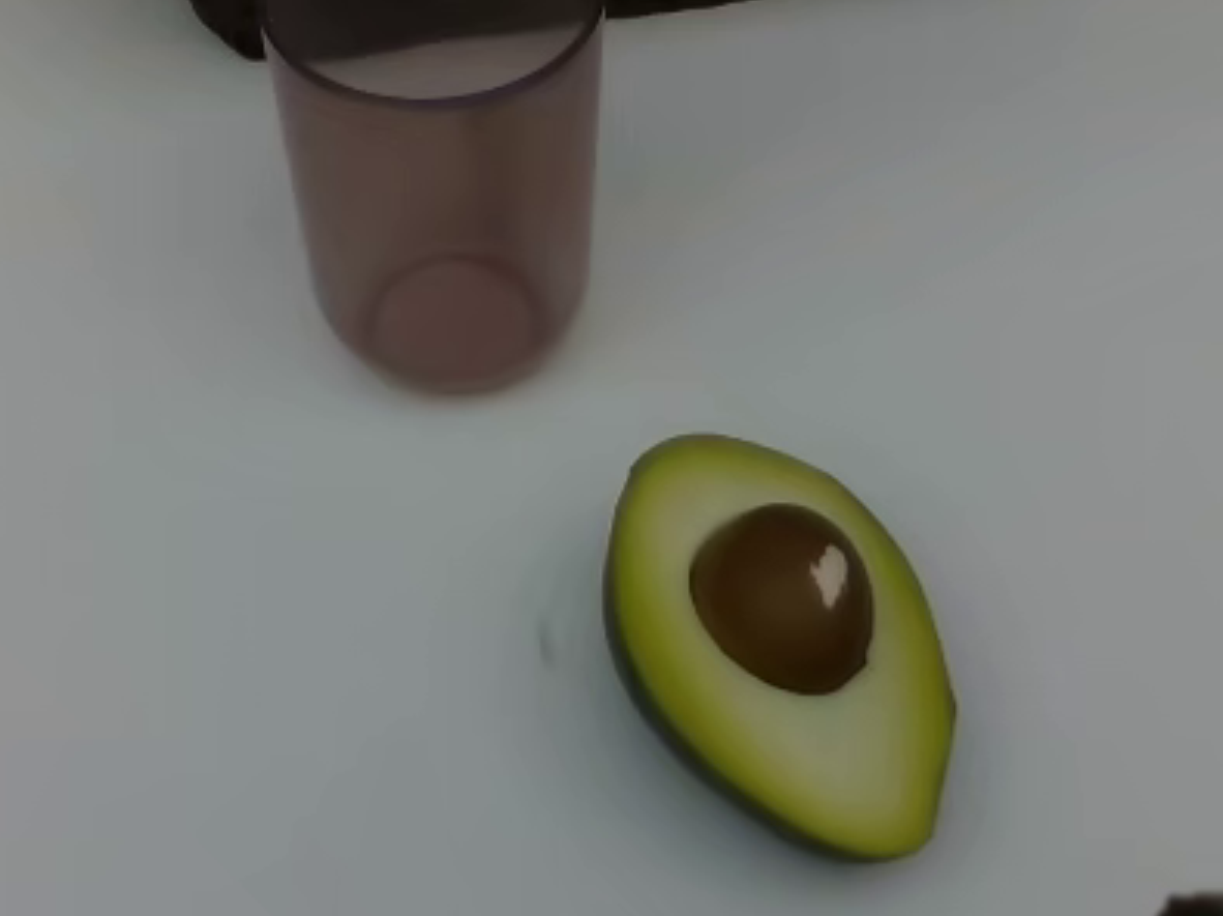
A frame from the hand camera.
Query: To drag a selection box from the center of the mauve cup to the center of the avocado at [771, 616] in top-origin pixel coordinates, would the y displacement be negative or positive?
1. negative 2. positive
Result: 2
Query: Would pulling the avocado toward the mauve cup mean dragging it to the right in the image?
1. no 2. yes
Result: 1
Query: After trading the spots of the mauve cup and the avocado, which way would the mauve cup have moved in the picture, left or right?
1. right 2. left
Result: 1
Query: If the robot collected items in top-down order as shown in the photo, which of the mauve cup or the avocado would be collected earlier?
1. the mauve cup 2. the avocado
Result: 1
